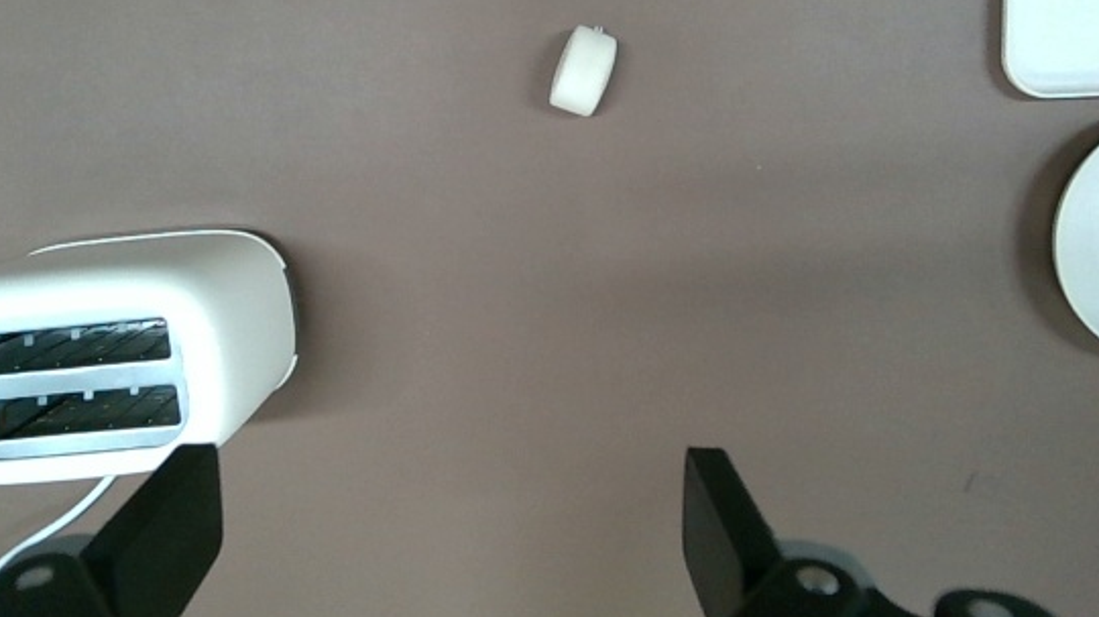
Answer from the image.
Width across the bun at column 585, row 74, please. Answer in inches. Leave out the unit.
1.5
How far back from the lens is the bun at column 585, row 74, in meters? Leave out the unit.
0.581
